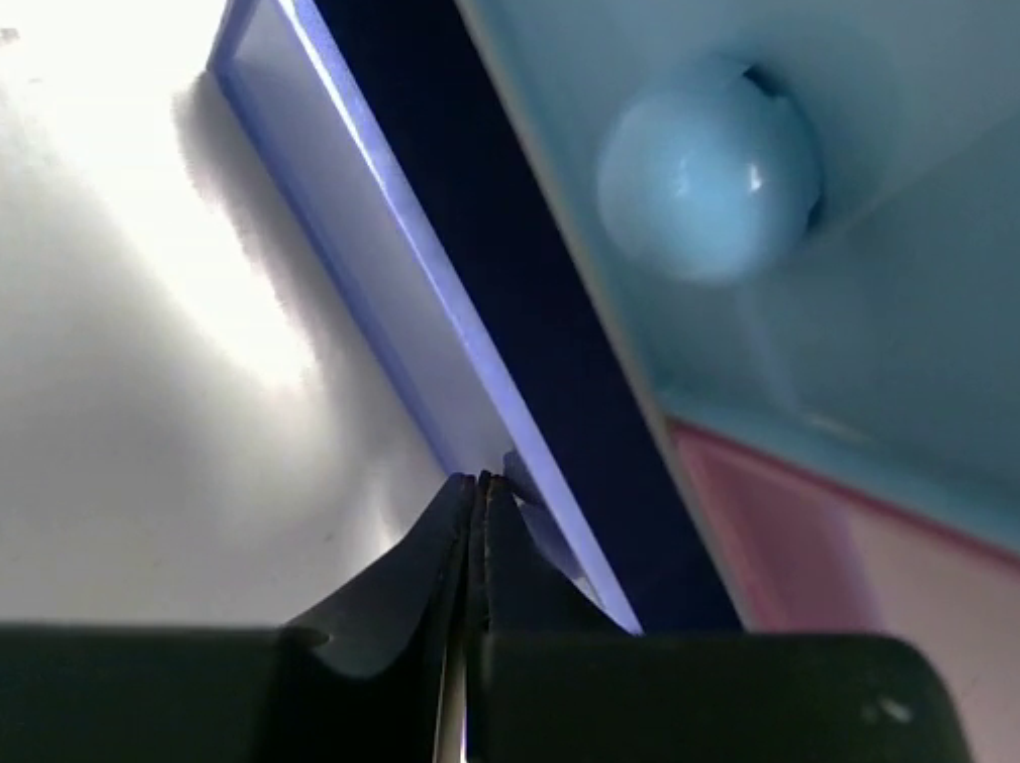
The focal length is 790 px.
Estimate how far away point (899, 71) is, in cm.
5.5
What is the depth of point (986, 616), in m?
0.08
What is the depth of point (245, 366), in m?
0.17
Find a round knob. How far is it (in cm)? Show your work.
Location: (707, 164)
Edges: (630, 258), (792, 97)
Size in pixels = √((792 − 630)² + (258 − 97)²) = 228 px
True size ≈ 1.9 cm
Distance = focal length × true size ÷ size in pixels = 790 × 1.9 ÷ 228 = 6.6 cm
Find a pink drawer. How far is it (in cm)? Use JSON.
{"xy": [913, 594], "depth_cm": 8.6}
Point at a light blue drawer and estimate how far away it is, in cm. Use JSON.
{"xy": [913, 89], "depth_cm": 5.5}
